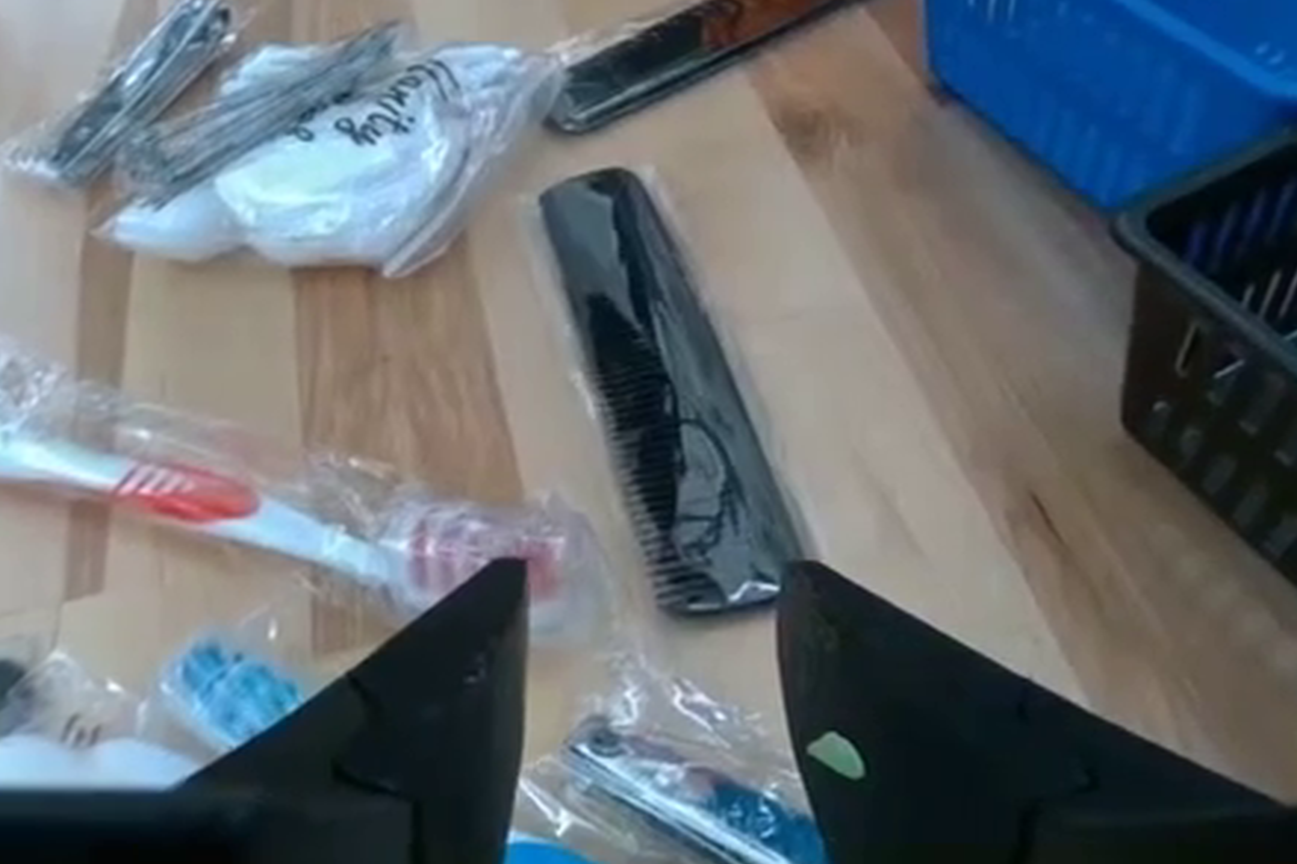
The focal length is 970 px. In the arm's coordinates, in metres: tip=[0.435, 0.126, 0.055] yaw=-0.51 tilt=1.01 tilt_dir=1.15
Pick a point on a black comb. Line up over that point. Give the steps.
Black comb: at (658, 432)
Going straight down, the gripper lands at: (681, 778)
Gap right in the image ≈ 0.001 m
Gap up in the image ≈ 0.073 m
Image right, in the arm's axes = (cos(yaw), sin(yaw)) = (cos(-0.51), sin(-0.51)) = (0.873, -0.488)
Image up, in the arm's axes = (-sin(yaw), cos(yaw)) = (0.488, 0.873)
Move = gap right · image right + gap up · image up = 0.001 · (0.873, -0.488) + 0.073 · (0.488, 0.873) = (0.036, 0.063) m
Target = tip + move = (0.435, 0.126) + (0.036, 0.063) = (0.471, 0.189) m
Distance to move = √(0.036² + 0.063²) = 0.073 m
Lined up before moving (within 0.02 m)? 0.073 ≥ 0.02, so no
